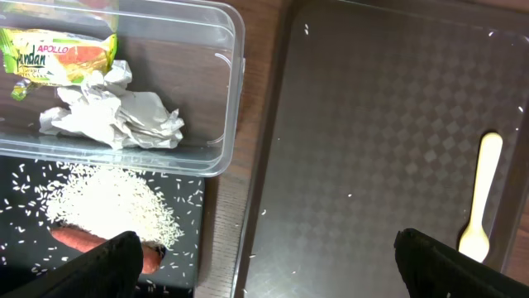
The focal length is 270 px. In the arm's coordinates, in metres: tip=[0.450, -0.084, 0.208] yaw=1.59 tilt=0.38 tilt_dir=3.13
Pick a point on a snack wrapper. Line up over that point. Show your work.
Snack wrapper: pixel (52, 57)
Where the gripper would land: (263, 164)
Gap right in the image ≈ -0.222 m
Gap up in the image ≈ 0.112 m
Image right, in the arm's axes = (cos(yaw), sin(yaw)) = (cos(1.59), sin(1.59)) = (-0.019, 1.000)
Image up, in the arm's axes = (-sin(yaw), cos(yaw)) = (-1.000, -0.019)
Move = gap right × image right + gap up × image up = -0.222 × (-0.019, 1.000) + 0.112 × (-1.000, -0.019) = (-0.108, -0.224) m
Target = tip + move = (0.450, -0.084) + (-0.108, -0.224) = (0.342, -0.308) m
Distance to move = √((-0.108)² + (-0.224)²) = 0.249 m
Lined up before the move (within 0.02 m)? 0.249 ≥ 0.02, so no
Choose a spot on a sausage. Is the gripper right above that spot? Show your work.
Sausage: pixel (72, 237)
Where the gripper would land: (263, 164)
Gap right in the image ≈ -0.222 m
Gap up in the image ≈ -0.088 m
Image right, in the arm's axes = (cos(yaw), sin(yaw)) = (cos(1.59), sin(1.59)) = (-0.019, 1.000)
Image up, in the arm's axes = (-sin(yaw), cos(yaw)) = (-1.000, -0.019)
Move = gap right × image right + gap up × image up = -0.222 × (-0.019, 1.000) + (-0.088) × (-1.000, -0.019) = (0.092, -0.220) m
Target = tip + move = (0.450, -0.084) + (0.092, -0.220) = (0.542, -0.304) m
Distance to move = √(0.092² + (-0.220)²) = 0.238 m
Lined up (within 0.02 m)? 0.238 ≥ 0.02, so no
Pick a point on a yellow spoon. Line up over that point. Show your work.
Yellow spoon: pixel (473, 242)
Where the gripper would land: (263, 164)
Gap right in the image ≈ 0.243 m
Gap up in the image ≈ -0.087 m
Image right, in the arm's axes = (cos(yaw), sin(yaw)) = (cos(1.59), sin(1.59)) = (-0.019, 1.000)
Image up, in the arm's axes = (-sin(yaw), cos(yaw)) = (-1.000, -0.019)
Move = gap right × image right + gap up × image up = 0.243 × (-0.019, 1.000) + (-0.087) × (-1.000, -0.019) = (0.082, 0.245) m
Target = tip + move = (0.450, -0.084) + (0.082, 0.245) = (0.532, 0.161) m
Distance to move = √(0.082² + 0.245²) = 0.258 m
Lined up before the move (within 0.02 m)? 0.258 ≥ 0.02, so no
